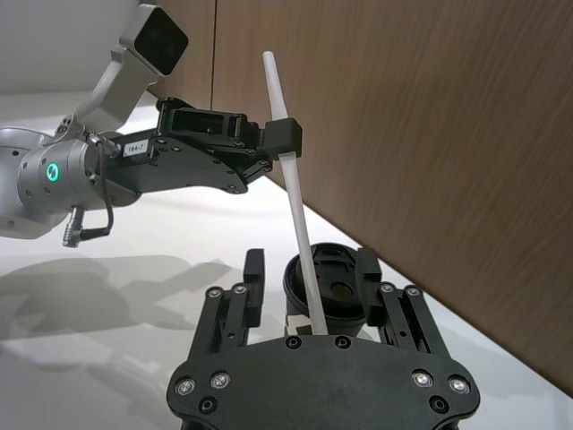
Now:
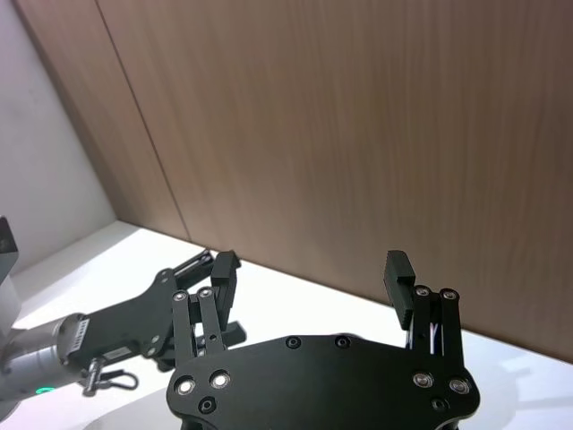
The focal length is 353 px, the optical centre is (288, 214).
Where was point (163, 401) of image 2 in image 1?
[147, 250]
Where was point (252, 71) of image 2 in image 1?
out of view
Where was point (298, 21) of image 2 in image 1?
out of view
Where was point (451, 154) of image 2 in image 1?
[533, 122]
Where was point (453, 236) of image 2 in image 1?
[489, 207]
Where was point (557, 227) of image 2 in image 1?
out of view
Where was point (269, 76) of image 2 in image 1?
out of view
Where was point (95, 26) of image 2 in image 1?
out of view
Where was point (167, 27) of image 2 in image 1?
out of view
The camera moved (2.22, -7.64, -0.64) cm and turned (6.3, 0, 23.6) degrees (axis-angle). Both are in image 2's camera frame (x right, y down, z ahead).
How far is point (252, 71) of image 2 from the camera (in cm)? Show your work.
In image 1: out of view, so can't triangulate
Estimated depth ≈ 44.8 cm
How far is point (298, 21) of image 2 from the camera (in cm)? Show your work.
In image 1: out of view, so can't triangulate
Estimated depth ≈ 37.7 cm
